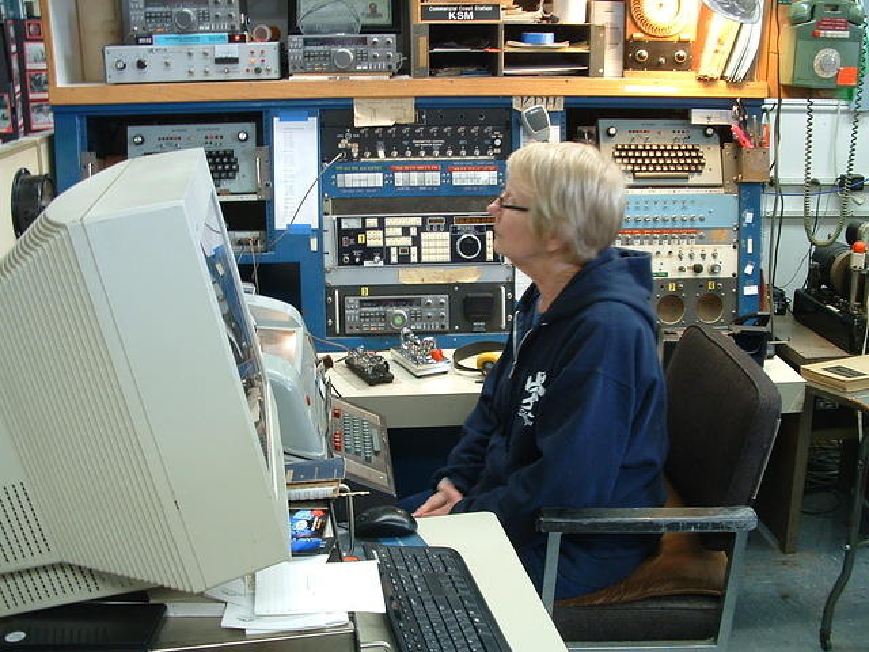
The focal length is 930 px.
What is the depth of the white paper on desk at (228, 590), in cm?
111.1
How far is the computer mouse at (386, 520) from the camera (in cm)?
152.8
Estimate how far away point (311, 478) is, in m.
1.476
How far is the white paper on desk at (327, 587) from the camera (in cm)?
112.7
